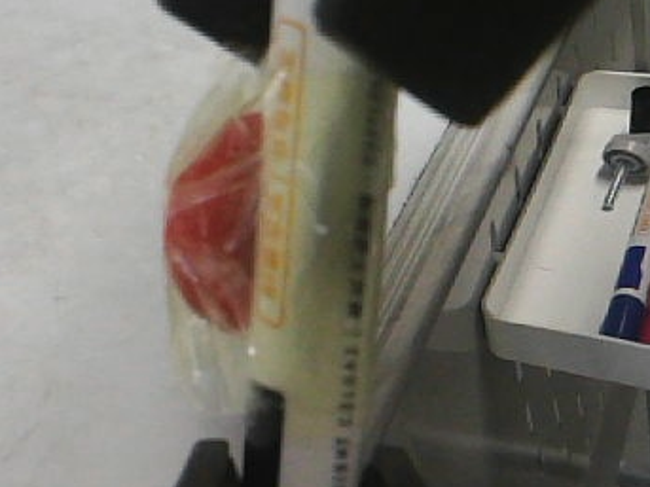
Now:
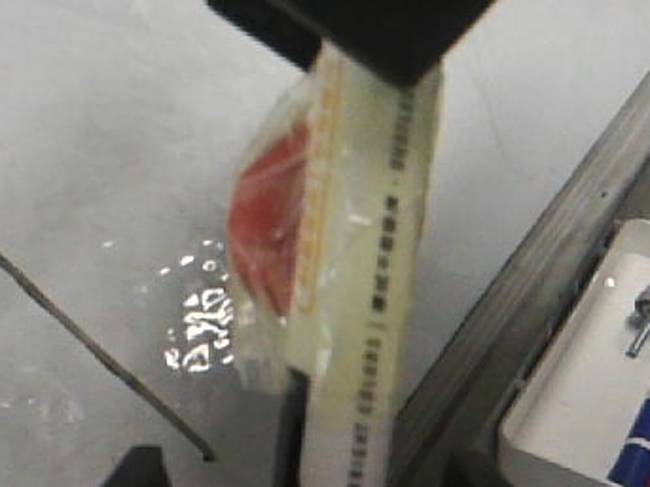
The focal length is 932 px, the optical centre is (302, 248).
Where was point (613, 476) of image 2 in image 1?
[604, 330]
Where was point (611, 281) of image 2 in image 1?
[575, 138]
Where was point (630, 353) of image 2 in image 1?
[605, 206]
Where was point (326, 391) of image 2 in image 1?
moved
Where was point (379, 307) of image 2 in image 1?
moved
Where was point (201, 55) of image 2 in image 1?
out of view
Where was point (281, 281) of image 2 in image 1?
moved
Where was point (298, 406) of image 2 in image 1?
moved
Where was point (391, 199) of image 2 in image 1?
moved
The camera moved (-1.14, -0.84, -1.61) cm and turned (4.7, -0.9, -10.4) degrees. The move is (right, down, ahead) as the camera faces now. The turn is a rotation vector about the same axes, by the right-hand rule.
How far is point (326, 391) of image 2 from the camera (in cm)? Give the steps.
In image 1: it moved, so can't triangulate
Estimated depth ≈ 10.5 cm
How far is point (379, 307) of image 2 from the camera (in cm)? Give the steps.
In image 1: it moved, so can't triangulate
Estimated depth ≈ 10.4 cm
